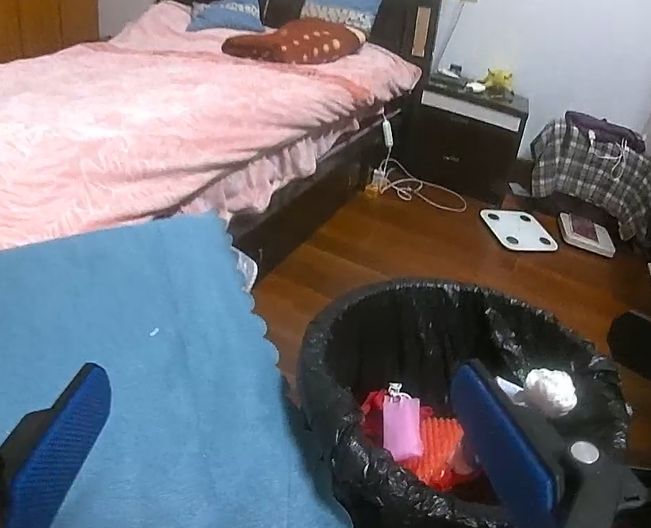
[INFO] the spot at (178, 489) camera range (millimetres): 269
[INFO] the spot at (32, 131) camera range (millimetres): 652
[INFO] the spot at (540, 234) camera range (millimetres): 1660
